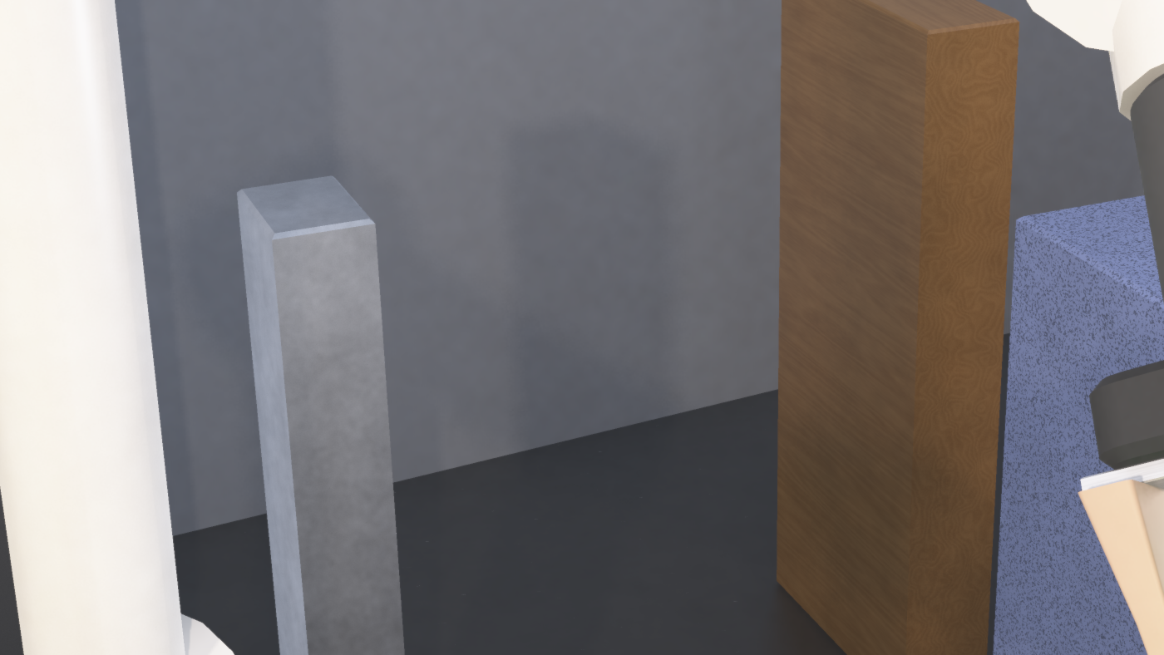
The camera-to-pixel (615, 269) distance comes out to twelve feet.
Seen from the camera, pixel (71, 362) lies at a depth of three feet.
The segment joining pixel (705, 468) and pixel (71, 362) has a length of nine feet.
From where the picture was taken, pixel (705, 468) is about twelve feet away.
